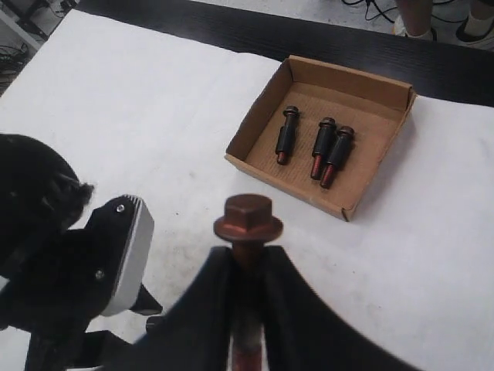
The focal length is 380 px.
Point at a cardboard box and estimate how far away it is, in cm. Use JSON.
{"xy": [263, 127], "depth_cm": 47.4}
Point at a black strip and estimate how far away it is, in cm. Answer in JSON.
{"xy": [231, 35], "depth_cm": 57.5}
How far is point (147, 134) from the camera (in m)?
0.542
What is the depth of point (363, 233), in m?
0.385
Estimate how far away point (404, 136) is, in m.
0.414
